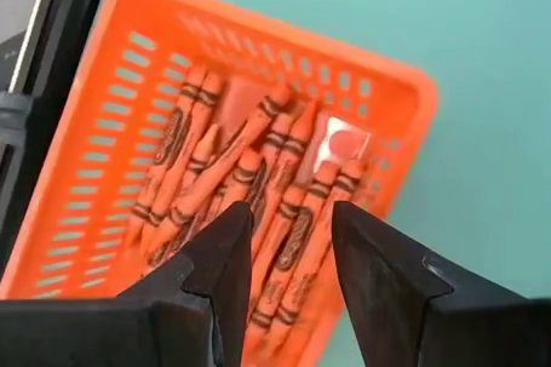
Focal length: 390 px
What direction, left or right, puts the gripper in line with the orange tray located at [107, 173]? left
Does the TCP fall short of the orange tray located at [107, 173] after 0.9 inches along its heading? yes
